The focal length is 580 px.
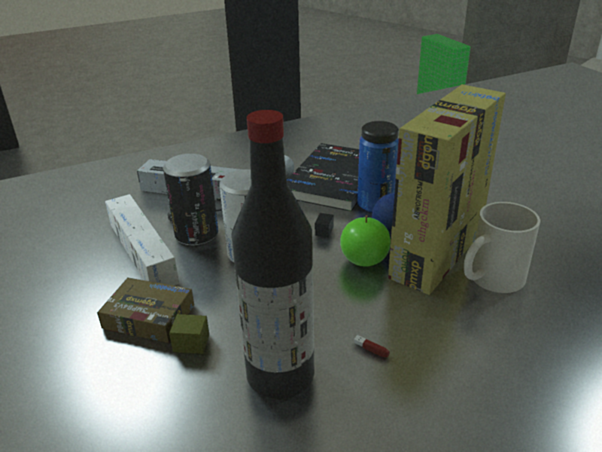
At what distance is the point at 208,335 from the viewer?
68.9 cm

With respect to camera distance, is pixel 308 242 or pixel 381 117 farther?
pixel 381 117

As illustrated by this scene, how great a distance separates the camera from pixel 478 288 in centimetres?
75.5

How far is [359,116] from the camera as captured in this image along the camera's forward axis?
1.250 metres

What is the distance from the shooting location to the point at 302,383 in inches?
24.04

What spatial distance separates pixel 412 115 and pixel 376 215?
0.492 metres

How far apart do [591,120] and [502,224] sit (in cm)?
59.2

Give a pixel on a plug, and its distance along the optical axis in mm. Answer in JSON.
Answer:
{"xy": [372, 346], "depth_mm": 657}

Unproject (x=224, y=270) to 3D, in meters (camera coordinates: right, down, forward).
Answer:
(-0.106, 0.061, 0.801)

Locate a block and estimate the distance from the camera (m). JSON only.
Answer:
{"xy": [323, 224], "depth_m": 0.851}

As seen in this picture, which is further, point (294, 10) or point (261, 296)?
point (294, 10)

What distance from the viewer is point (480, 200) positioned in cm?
80.3

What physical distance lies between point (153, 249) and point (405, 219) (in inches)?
13.05

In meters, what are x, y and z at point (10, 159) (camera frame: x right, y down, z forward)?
(-1.334, -0.306, 2.647)

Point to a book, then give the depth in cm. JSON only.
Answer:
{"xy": [328, 178], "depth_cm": 97.9}

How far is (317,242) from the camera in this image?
85.2 centimetres

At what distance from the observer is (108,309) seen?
2.280 ft

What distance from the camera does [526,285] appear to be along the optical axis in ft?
2.483

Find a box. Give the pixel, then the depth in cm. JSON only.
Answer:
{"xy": [145, 309], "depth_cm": 69.3}

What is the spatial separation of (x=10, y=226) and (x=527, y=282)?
774 millimetres
